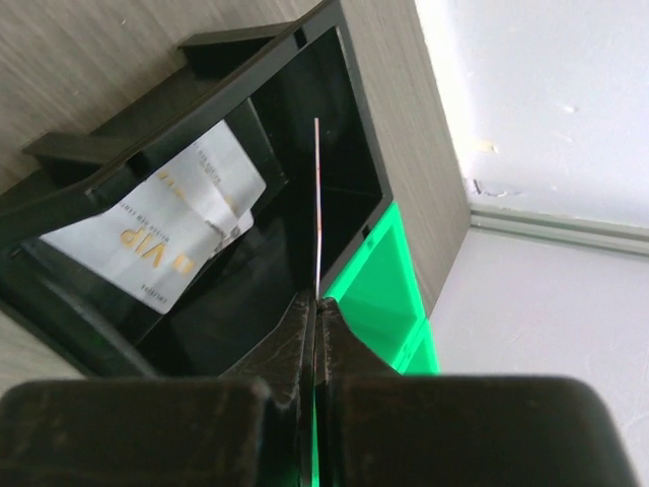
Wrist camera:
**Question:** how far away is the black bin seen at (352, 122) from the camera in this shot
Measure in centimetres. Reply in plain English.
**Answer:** Estimated at 23.3cm.

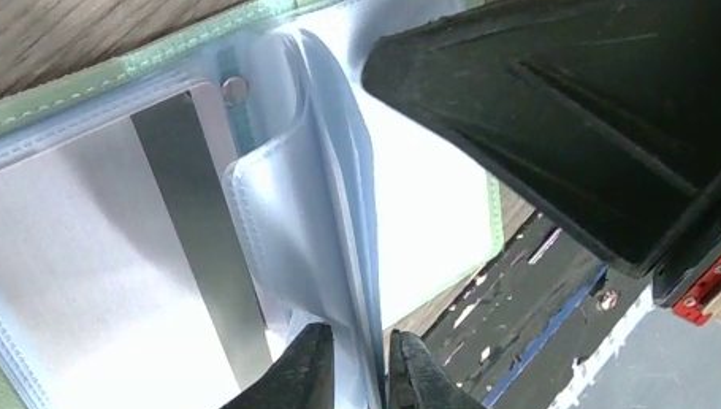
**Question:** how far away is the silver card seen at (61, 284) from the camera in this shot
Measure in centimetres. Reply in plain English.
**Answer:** Estimated at 14.7cm.

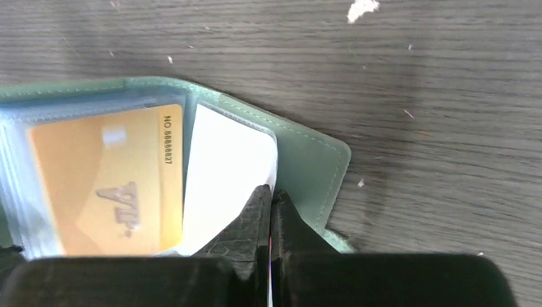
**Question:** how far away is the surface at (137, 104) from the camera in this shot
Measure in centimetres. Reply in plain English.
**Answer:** Estimated at 14.0cm.

